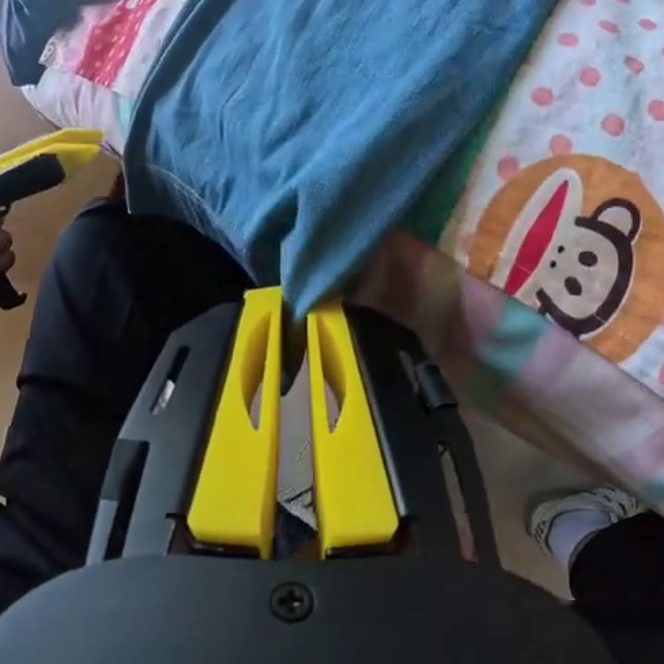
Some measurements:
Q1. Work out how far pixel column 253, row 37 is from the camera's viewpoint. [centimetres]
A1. 17.6 centimetres

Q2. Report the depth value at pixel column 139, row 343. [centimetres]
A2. 27.6 centimetres

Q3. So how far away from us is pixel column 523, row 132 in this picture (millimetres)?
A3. 116 millimetres

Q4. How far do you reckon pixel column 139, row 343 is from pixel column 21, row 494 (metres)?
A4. 0.170 metres

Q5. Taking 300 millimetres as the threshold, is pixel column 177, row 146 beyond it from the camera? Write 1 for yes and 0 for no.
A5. 0

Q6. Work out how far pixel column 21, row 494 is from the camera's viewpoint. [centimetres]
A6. 23.3 centimetres

